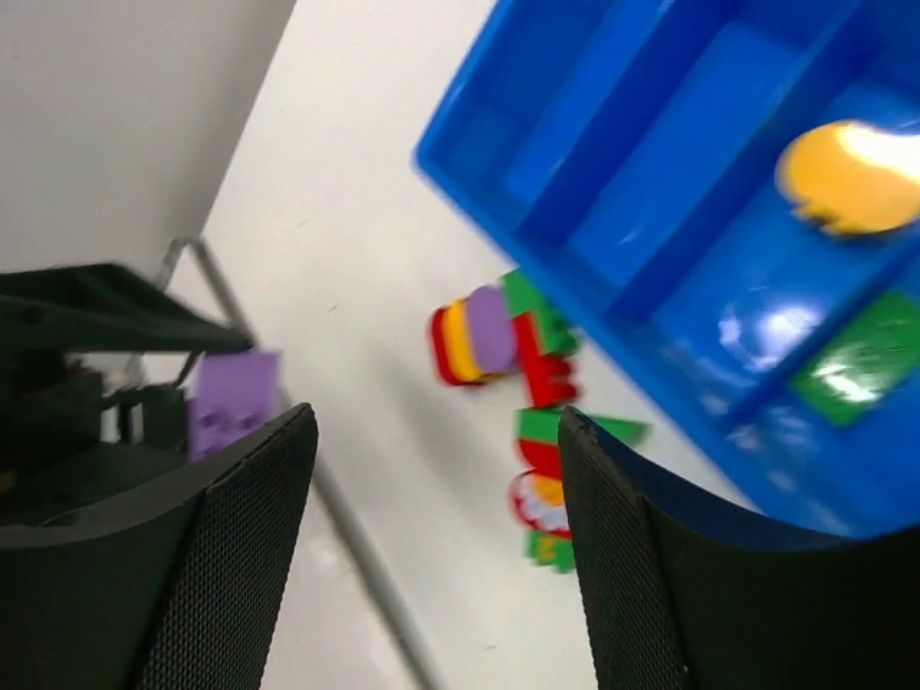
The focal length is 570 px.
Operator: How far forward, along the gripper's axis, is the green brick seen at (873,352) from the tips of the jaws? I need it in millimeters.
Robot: 88 millimeters in the pointing direction.
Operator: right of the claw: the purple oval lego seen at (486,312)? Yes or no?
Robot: Yes
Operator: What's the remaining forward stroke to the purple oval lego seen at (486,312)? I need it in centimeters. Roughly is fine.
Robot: About 19 centimeters.
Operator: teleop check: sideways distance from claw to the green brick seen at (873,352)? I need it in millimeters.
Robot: Best guess: 203 millimeters to the right.
